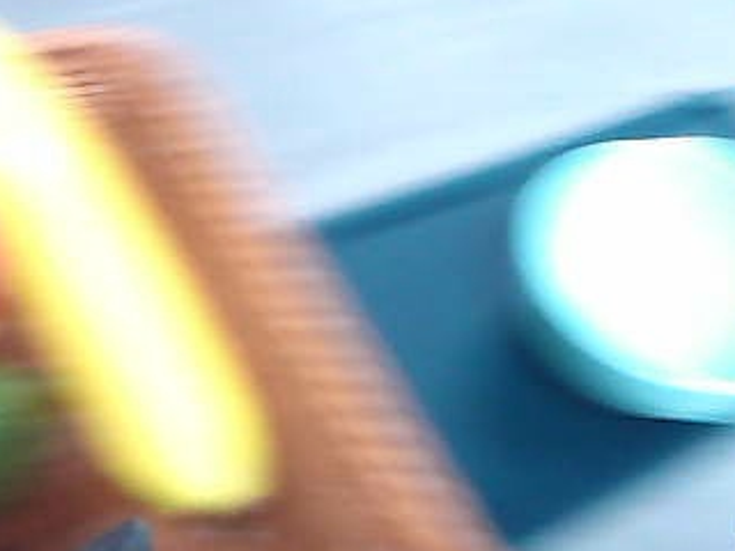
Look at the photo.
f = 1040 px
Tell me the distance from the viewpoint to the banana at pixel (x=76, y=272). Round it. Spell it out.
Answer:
Thirteen inches
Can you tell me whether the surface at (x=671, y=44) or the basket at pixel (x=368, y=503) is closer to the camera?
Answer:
The basket at pixel (x=368, y=503)
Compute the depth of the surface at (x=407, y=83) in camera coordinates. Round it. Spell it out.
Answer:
Twenty inches
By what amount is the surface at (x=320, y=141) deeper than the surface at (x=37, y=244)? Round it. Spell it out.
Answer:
Five inches
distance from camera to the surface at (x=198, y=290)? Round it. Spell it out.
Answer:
Fourteen inches
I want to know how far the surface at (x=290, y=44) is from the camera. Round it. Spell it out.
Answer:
Twenty inches
